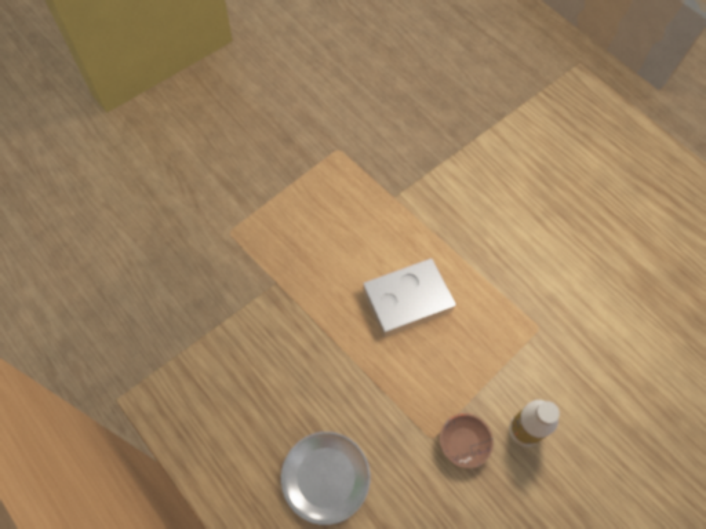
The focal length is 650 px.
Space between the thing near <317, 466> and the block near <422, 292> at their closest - 172 mm
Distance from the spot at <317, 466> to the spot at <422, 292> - 321 mm
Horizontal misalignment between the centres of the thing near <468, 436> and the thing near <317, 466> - 217 mm
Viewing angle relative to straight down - 26°
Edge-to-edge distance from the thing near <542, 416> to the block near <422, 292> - 193 mm
